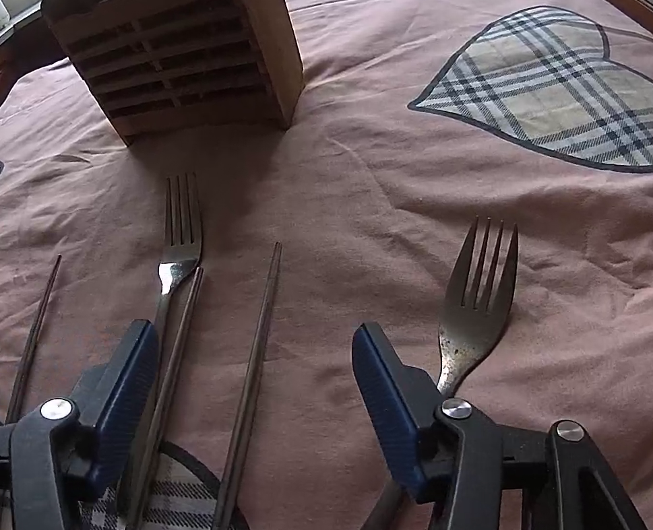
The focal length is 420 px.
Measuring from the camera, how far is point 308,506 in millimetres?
125

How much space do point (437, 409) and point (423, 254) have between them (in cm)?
10.2

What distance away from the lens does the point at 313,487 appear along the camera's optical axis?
0.13 metres

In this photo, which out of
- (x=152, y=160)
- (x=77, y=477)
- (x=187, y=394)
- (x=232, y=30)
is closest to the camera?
(x=77, y=477)

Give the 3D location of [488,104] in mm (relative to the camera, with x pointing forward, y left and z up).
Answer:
(226, -102, 93)

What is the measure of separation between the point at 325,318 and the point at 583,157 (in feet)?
0.52

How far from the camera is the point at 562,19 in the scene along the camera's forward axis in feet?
0.85

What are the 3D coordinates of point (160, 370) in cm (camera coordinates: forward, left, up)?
(16.6, 7.0, -4.7)

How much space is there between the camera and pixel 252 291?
0.18 metres

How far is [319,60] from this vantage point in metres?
0.30

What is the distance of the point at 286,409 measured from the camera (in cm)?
14.8

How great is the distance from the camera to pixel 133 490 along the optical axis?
13.5 centimetres

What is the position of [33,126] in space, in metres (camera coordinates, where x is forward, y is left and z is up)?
(0.366, 0.329, 0.154)

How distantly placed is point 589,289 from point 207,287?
17.1 centimetres

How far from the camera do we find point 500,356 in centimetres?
14.3

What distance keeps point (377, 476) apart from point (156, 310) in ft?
0.41

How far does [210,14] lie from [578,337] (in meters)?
0.24

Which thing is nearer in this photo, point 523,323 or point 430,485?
point 430,485

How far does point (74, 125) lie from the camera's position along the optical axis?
33.2cm

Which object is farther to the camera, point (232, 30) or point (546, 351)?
point (232, 30)

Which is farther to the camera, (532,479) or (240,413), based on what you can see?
(240,413)

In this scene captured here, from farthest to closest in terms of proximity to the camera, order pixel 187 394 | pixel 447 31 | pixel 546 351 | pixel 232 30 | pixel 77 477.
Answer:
pixel 447 31
pixel 232 30
pixel 187 394
pixel 546 351
pixel 77 477

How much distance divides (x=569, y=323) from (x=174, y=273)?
0.18 meters
